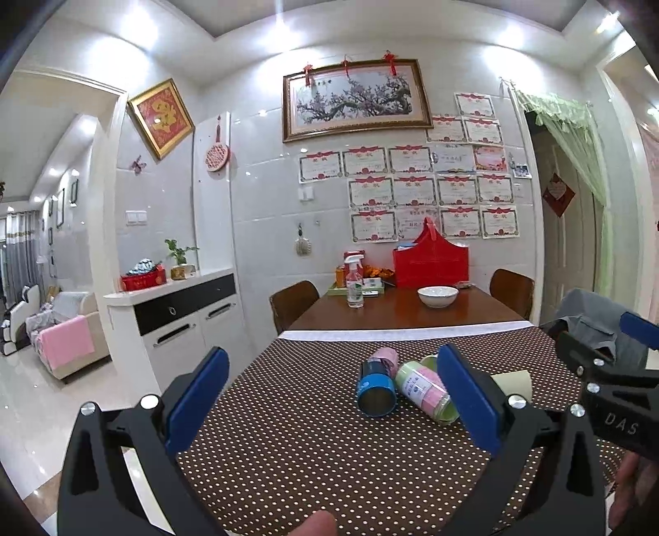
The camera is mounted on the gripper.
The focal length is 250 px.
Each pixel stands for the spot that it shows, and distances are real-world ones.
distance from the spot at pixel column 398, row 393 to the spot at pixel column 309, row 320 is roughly 0.5 m
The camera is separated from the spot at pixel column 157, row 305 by 1.0 m.
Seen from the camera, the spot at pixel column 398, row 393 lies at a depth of 0.4 m.
